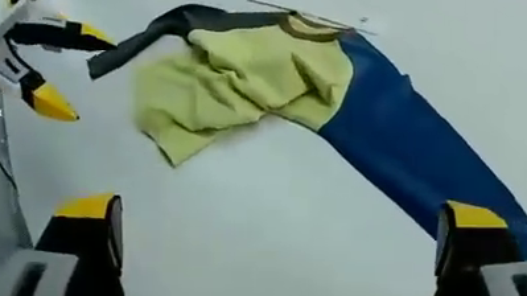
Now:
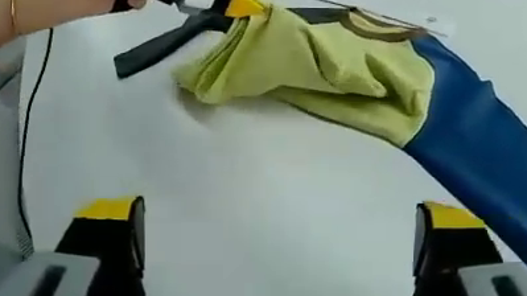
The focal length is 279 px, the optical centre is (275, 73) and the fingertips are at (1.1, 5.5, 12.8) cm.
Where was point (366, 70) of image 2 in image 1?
[292, 68]
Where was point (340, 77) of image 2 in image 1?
[269, 75]
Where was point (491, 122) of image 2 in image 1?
[406, 112]
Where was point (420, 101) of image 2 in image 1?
[335, 93]
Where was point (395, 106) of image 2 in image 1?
[315, 98]
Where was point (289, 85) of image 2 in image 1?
[229, 83]
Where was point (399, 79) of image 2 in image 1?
[317, 75]
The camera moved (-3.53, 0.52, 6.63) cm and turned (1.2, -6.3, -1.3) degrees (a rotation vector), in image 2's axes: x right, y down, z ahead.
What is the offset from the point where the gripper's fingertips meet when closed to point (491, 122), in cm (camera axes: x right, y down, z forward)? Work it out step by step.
In image 1: (406, 112)
Lens distortion: too large to triangulate
Estimated depth ≈ 21.8 cm
Right of the camera ≈ 22.0 cm
Down from the camera ≈ 4.9 cm
From the fingertips = (right, down, depth) - fingertips = (22.0, 4.9, 21.8) - (1.1, 5.5, 12.8) = (20.9, -0.6, 9.0) cm
Is that point where the fingertips would close? no
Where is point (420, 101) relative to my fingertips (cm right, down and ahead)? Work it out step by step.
In image 1: (335, 93)
Lens distortion: too large to triangulate
Estimated depth ≈ 24.4 cm
Right of the camera ≈ 14.1 cm
Down from the camera ≈ 2.7 cm
From the fingertips = (right, down, depth) - fingertips = (14.1, 2.7, 24.4) - (1.1, 5.5, 12.8) = (13.0, -2.8, 11.6) cm
Is that point where the fingertips would close? no
